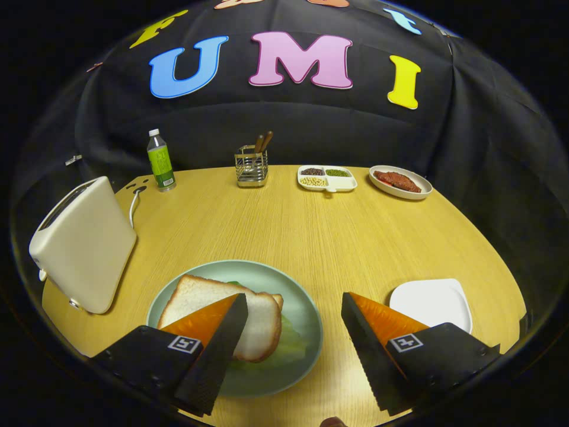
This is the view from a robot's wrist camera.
Input: Is the separation between the metal utensil holder at pixel (252, 166) and the camera under 0.6 m?
1. No
2. Yes
Output: 2
Input: Estimate how far from the lens the pale green plate at pixel (304, 308) is.
1. 0.188 m
2. 0.119 m
3. 0.297 m
4. 0.075 m
Output: 1
Input: What's the range from the camera to the green-labelled bottle at pixel (160, 161)?
1. 0.460 m
2. 1.411 m
3. 0.805 m
Output: 1
Input: Work out how far the point at (332, 343) is from the camera's viewpoint.
1. 0.591 m
2. 0.383 m
3. 0.248 m
4. 0.161 m
Output: 4
Input: Seen from the camera, which is farther off, the point at (236, 135) or the white square tray at pixel (432, 302)?
1. the white square tray at pixel (432, 302)
2. the point at (236, 135)
Output: 2
Input: Could you check which is nearer to the camera, the point at (252, 204) or the point at (173, 125)?
1. the point at (173, 125)
2. the point at (252, 204)
Output: 2
Input: How far away does the point at (180, 268) sit from the point where this was shot?
1. 0.480 m
2. 0.879 m
3. 0.262 m
Output: 3
